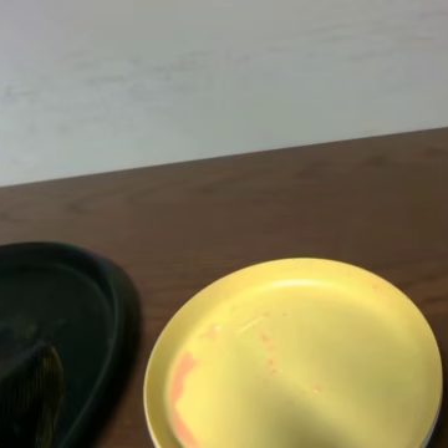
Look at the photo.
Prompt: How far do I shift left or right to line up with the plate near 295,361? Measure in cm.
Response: 3.1 cm right.

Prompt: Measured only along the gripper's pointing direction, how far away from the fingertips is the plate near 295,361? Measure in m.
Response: Approx. 0.142 m.

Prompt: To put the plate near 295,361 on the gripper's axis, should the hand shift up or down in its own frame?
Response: Down.

